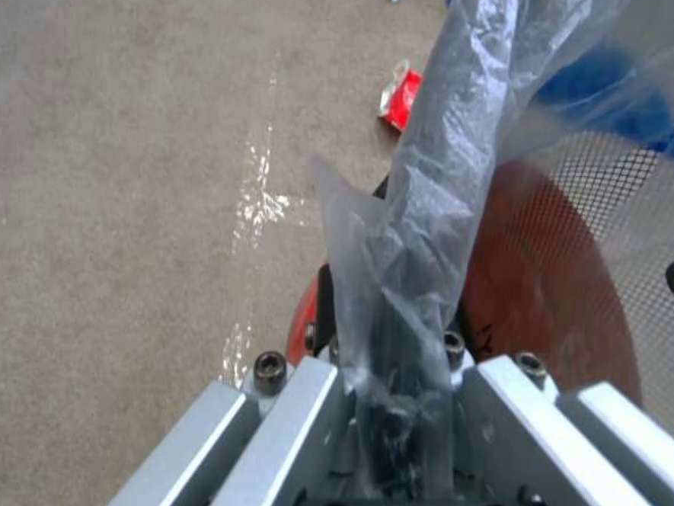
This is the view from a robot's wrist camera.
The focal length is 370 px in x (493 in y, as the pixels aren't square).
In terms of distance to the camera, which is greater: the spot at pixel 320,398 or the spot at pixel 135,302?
Looks like the spot at pixel 135,302.

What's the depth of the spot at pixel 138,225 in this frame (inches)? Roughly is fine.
It's 22 inches away.

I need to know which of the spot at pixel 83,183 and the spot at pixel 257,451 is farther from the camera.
I think the spot at pixel 83,183.

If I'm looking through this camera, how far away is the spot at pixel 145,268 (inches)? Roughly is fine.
21 inches, roughly.

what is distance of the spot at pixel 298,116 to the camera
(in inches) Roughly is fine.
It's 27 inches away.

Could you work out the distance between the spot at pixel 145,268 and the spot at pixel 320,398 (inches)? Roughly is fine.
21 inches

